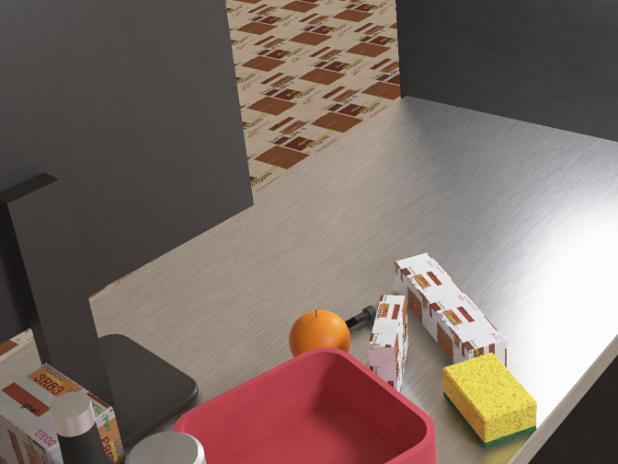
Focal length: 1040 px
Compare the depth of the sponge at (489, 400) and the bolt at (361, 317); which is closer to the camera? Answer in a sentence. Out of the sponge at (489, 400) and the bolt at (361, 317), closest to the camera is the sponge.
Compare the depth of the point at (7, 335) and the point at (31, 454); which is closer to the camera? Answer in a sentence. Out of the point at (7, 335) and the point at (31, 454), closest to the camera is the point at (31, 454).
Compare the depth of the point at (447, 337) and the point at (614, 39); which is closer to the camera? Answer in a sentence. Out of the point at (447, 337) and the point at (614, 39), closest to the camera is the point at (447, 337).
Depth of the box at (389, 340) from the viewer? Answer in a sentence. The box at (389, 340) appears at a camera distance of 1.043 metres.
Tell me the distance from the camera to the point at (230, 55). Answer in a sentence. From the lens, the point at (230, 55) is about 1.093 metres away.
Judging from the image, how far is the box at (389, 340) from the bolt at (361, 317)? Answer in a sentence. The distance from the box at (389, 340) to the bolt at (361, 317) is 0.144 metres.
